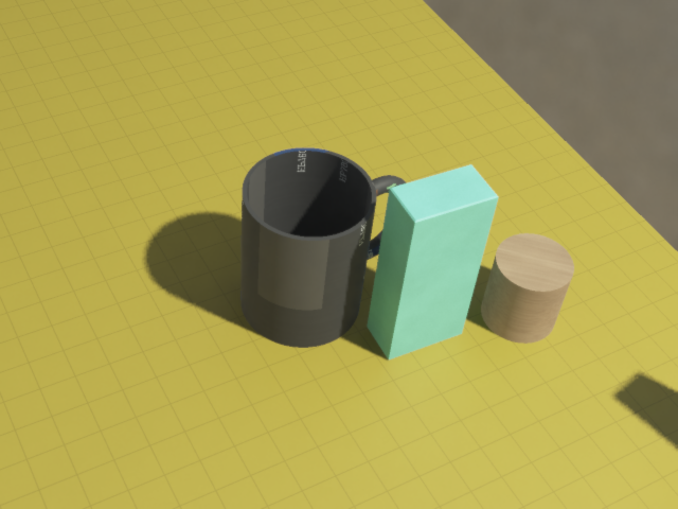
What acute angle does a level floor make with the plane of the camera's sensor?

43°

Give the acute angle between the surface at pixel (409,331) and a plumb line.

0°

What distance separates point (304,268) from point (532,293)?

13 cm

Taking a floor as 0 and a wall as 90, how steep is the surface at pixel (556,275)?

0°

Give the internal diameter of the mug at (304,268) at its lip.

7 cm

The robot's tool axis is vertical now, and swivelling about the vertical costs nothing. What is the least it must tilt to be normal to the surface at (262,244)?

90°

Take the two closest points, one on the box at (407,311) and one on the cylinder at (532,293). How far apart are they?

2 cm

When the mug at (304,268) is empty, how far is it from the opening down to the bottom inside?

9 cm

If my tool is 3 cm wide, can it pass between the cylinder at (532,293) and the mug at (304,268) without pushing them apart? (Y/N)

Y

